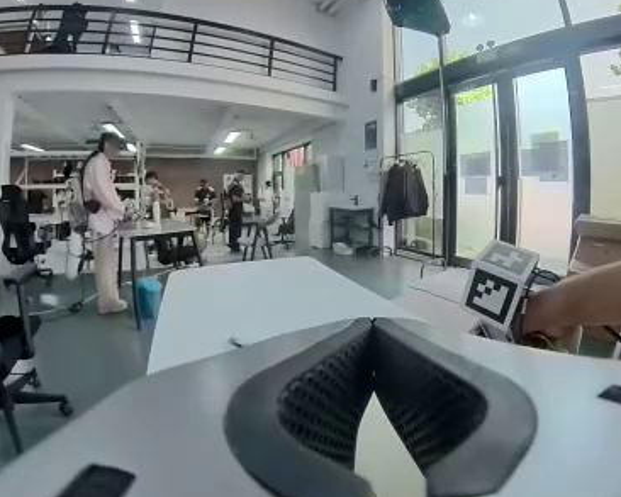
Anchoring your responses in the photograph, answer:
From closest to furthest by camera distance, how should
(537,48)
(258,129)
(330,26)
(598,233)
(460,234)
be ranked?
(598,233) < (537,48) < (460,234) < (330,26) < (258,129)

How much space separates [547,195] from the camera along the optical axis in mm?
1904

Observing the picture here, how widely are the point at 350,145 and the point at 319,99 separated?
97.4cm

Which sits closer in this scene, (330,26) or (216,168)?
(330,26)

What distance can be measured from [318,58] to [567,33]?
4008 millimetres

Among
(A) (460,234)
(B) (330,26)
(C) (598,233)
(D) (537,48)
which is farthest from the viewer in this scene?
(B) (330,26)

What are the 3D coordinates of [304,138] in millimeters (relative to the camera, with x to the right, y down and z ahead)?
(-207, -2532, 5628)

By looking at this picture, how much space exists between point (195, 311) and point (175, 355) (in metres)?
0.208

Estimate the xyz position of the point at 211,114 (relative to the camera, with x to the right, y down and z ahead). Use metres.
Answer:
(-2.095, -2.569, 4.685)

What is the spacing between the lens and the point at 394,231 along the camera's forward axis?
387.3 centimetres

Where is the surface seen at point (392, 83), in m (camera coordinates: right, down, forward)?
(1.218, -2.580, 3.330)

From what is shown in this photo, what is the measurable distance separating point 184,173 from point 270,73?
384.4cm

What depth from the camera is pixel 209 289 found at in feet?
2.877

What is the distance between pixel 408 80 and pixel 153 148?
617.4cm

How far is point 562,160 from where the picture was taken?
5.493 feet

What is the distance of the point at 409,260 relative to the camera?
3591mm

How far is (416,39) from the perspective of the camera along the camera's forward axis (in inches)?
115.46

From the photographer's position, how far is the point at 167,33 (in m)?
2.928

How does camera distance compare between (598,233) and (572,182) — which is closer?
(598,233)

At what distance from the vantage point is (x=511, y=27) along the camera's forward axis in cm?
166.6

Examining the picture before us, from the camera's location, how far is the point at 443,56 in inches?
98.39

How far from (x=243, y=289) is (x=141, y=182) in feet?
11.188

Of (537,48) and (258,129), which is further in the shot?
(258,129)
